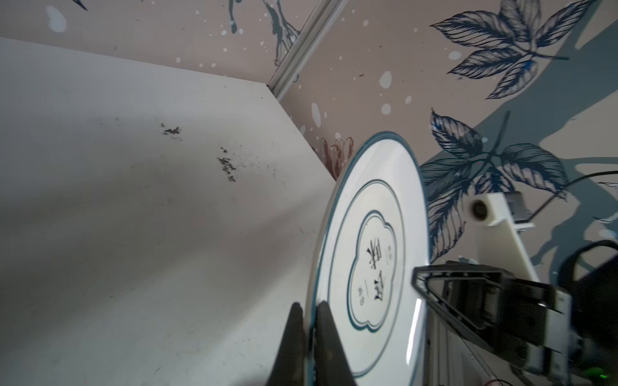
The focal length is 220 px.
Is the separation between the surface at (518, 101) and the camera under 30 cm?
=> No
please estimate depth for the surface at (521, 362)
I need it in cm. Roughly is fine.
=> Roughly 16 cm
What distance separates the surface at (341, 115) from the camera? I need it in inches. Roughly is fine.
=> Roughly 23 in
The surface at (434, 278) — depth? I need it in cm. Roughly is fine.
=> Roughly 20 cm
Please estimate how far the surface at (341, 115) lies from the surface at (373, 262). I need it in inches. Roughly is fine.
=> Roughly 20 in
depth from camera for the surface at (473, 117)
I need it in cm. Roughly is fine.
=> Roughly 45 cm
